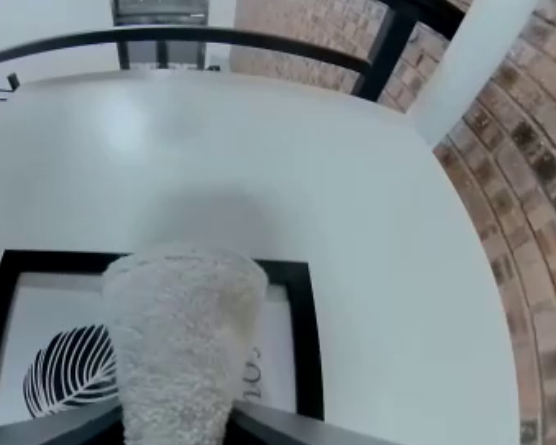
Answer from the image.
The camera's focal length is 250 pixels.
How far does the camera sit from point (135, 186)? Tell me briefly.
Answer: About 169 mm from the camera.
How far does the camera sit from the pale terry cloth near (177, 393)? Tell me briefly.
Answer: About 67 mm from the camera.
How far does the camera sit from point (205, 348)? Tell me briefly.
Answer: About 82 mm from the camera.
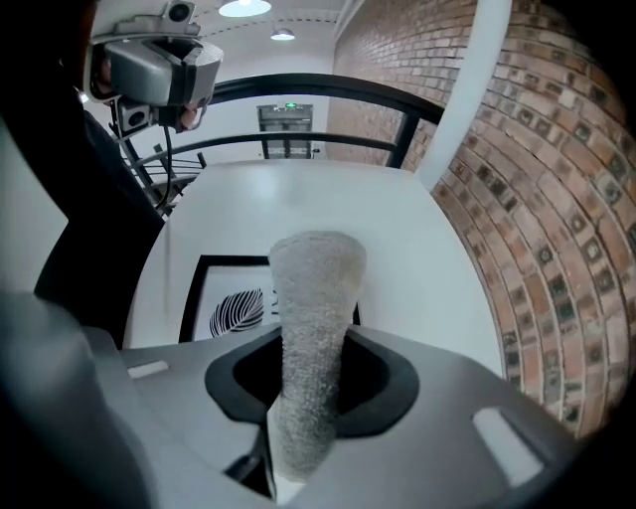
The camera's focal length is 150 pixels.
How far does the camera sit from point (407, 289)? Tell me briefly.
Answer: About 186 mm from the camera.
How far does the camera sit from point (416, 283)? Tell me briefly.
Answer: About 192 mm from the camera.
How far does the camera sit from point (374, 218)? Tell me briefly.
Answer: About 252 mm from the camera.
